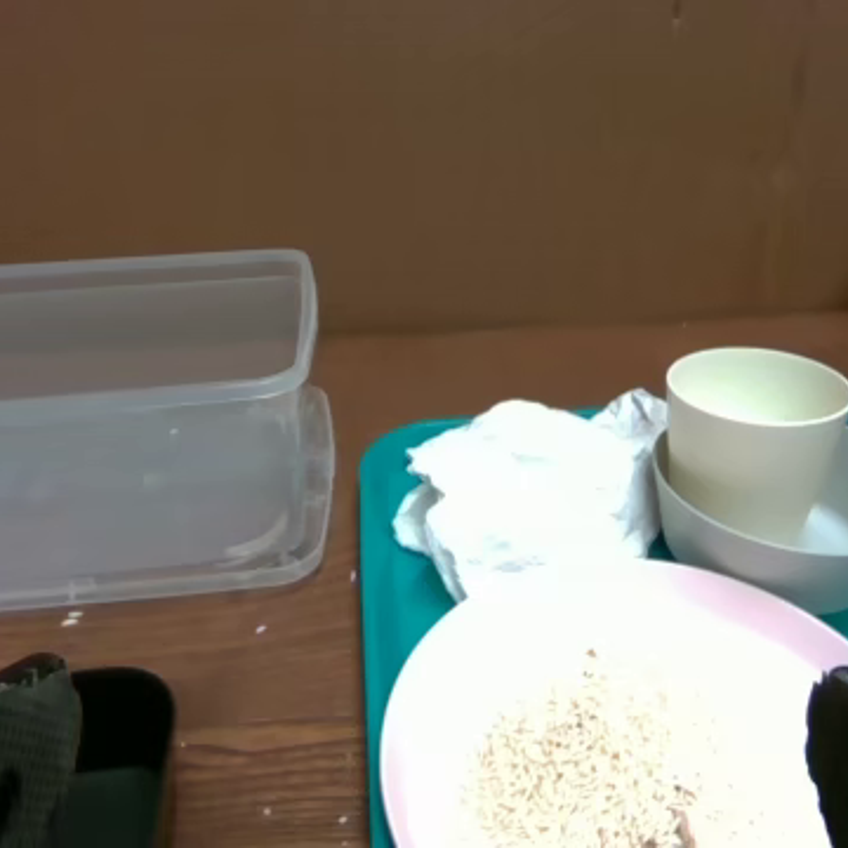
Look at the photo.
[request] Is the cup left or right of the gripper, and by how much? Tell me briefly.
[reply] It's 146 mm right.
